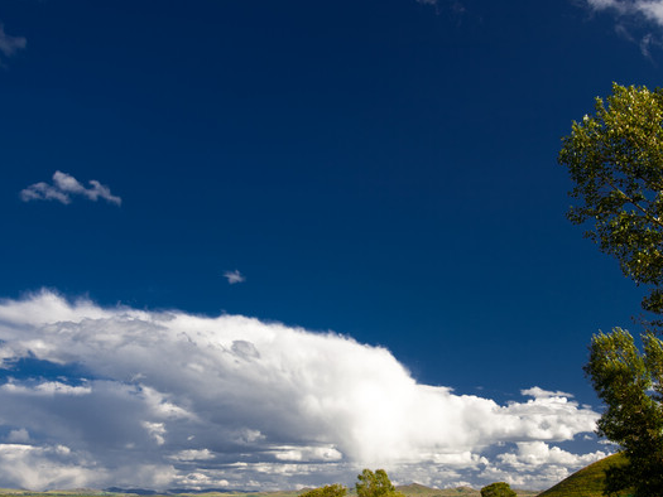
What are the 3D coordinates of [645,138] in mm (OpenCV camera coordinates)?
(9934, -3427, 16480)

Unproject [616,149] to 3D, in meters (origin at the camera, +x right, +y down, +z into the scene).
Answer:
(9.63, -3.27, 17.67)

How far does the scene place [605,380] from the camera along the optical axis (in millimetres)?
33803

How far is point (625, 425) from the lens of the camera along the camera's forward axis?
31155 millimetres

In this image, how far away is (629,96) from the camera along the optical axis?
17841 millimetres

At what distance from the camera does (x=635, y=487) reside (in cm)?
2898

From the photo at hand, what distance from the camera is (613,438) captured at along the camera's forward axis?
31.3m

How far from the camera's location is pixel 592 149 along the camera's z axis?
59.6ft

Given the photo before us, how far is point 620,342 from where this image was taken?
3528 cm

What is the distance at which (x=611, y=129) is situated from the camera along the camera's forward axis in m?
17.8

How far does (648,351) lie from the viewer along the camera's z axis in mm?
33919
